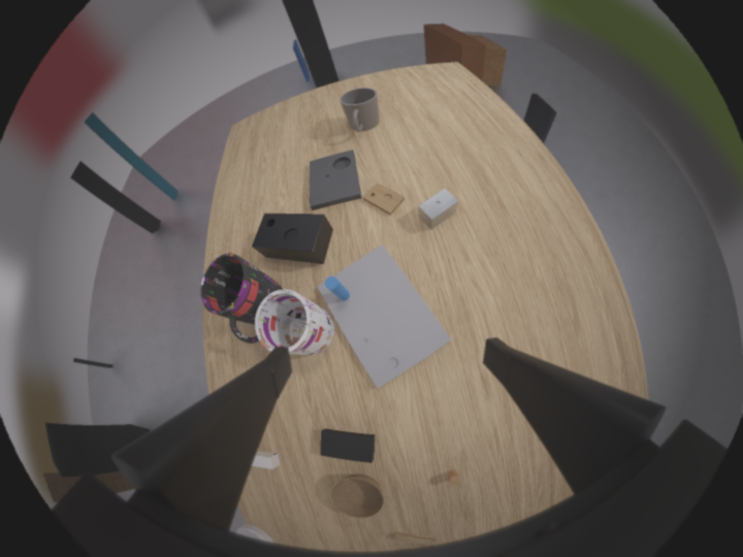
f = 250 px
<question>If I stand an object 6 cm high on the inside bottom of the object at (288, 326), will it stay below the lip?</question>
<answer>yes</answer>
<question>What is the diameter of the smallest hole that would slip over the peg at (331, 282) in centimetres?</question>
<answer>2</answer>
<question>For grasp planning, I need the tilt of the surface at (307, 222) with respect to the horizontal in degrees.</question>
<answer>0</answer>
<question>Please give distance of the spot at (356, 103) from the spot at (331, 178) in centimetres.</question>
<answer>25</answer>
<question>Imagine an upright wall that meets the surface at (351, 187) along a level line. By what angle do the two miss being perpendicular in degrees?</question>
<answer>0</answer>
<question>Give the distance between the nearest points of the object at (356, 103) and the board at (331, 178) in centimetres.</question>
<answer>5</answer>
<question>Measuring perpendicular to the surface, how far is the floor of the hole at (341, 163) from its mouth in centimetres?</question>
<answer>1</answer>
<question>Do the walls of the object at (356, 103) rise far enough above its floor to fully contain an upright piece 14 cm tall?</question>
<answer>no</answer>
